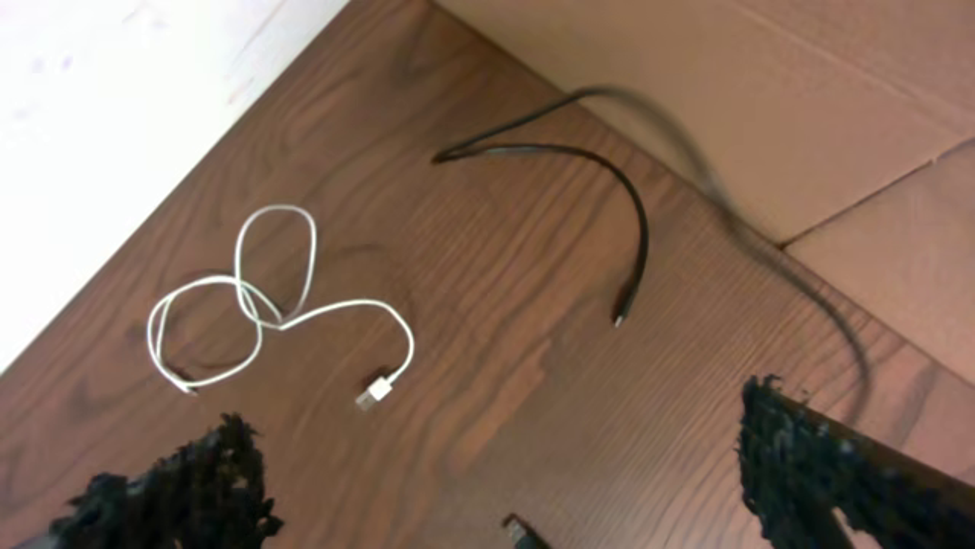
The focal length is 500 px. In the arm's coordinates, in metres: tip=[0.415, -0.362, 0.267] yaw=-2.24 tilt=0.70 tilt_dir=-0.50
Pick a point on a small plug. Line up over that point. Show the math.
Small plug: pixel (381, 388)
Where the gripper would land: (538, 419)
Offset right in the image ≈ -0.116 m
Offset up in the image ≈ 0.021 m
Image right, in the arm's axes = (cos(yaw), sin(yaw)) = (cos(-2.24), sin(-2.24)) = (-0.620, -0.784)
Image up, in the arm's axes = (-sin(yaw), cos(yaw)) = (0.784, -0.620)
Move = offset right * image right + offset up * image up = -0.116 * (-0.620, -0.784) + 0.021 * (0.784, -0.620) = (0.088, 0.078) m
Target = tip + move = (0.415, -0.362) + (0.088, 0.078) = (0.503, -0.284) m
Distance to move = sqrt(0.088^2 + 0.078^2) = 0.118 m
Lined up to begin with (within 0.02 m)? 0.118 >= 0.02, so no
